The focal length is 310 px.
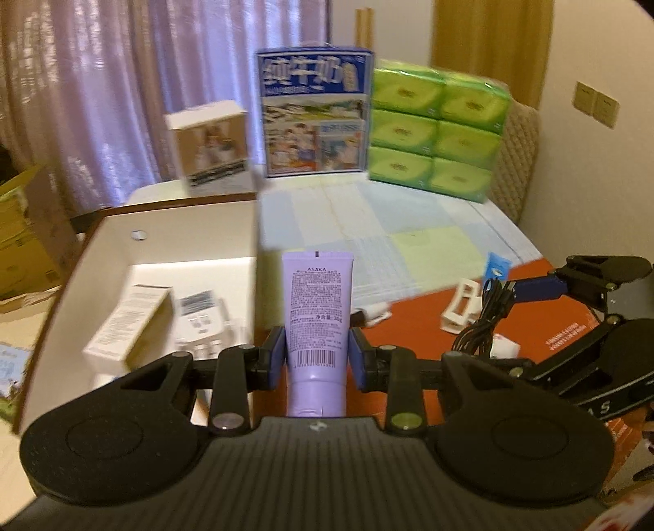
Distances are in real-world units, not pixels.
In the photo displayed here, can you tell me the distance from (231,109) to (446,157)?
42.1cm

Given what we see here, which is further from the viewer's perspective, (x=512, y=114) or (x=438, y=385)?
(x=512, y=114)

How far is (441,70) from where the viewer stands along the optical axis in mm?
462

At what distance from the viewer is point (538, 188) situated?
86.6 centimetres

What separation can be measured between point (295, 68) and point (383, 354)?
55.6cm

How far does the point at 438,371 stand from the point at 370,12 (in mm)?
1094

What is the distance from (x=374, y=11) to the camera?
0.744m

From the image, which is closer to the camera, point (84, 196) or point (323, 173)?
point (323, 173)

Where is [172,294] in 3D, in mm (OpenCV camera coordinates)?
(-216, 52, 413)

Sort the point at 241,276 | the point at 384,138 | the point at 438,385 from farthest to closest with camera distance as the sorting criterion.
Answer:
the point at 384,138, the point at 241,276, the point at 438,385

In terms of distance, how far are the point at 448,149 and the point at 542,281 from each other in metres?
0.430

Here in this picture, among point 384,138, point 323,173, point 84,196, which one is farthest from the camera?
point 84,196

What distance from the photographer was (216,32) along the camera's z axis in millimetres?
1019

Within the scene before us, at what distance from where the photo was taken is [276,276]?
44.5 cm

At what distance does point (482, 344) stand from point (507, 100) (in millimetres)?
486

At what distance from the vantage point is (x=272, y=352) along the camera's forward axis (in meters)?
0.119

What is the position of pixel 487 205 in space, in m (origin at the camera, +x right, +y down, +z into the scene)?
(0.372, -0.119, 0.590)

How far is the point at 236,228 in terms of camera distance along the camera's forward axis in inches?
16.82

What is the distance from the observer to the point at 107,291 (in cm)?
37.3

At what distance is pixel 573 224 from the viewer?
0.749m

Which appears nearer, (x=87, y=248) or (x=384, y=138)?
(x=87, y=248)

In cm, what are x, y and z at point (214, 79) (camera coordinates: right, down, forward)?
(-48.2, -83.5, 117.8)

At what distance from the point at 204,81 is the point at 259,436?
1.504 meters
